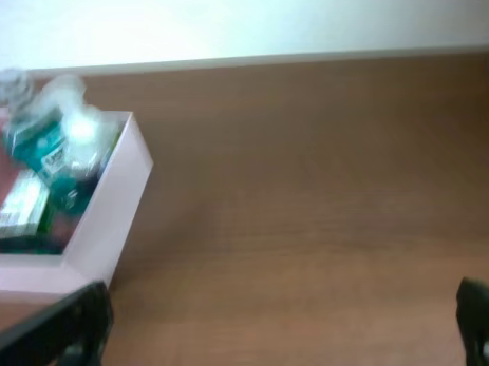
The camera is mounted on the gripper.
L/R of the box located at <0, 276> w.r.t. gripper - left
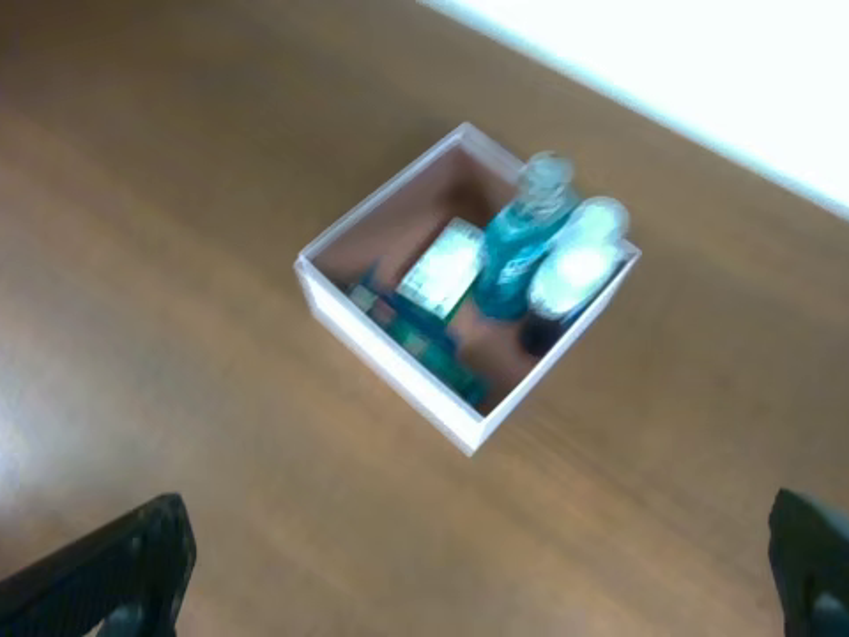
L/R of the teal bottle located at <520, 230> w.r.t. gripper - right
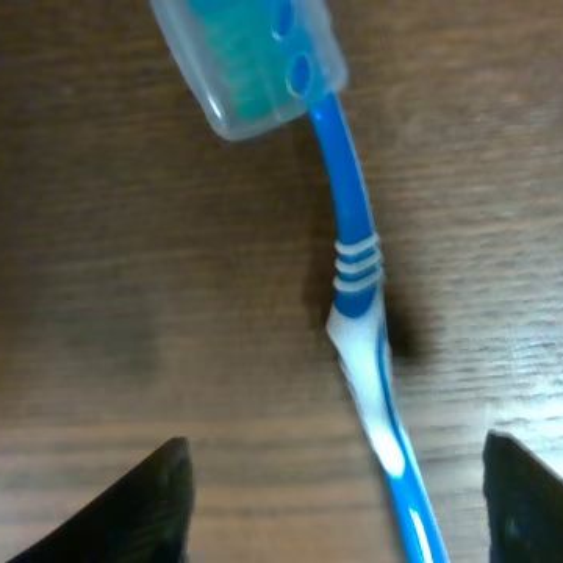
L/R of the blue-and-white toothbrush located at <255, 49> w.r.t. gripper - left
